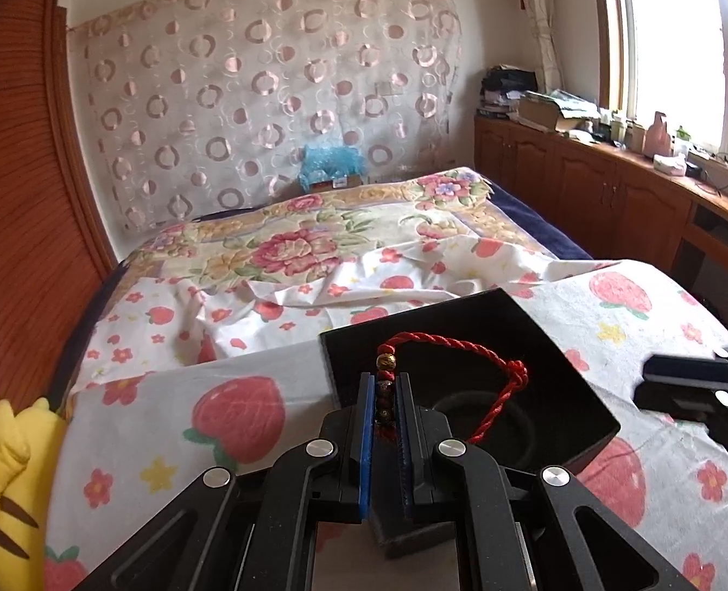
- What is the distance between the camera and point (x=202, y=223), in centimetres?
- Approximately 120.0cm
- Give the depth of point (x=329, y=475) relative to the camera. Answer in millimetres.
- Approximately 72mm
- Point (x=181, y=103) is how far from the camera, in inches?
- Approximately 56.5in
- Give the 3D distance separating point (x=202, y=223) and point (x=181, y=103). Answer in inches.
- Approximately 35.7in
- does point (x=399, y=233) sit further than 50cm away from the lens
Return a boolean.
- True
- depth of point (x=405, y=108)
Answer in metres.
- Approximately 1.775m
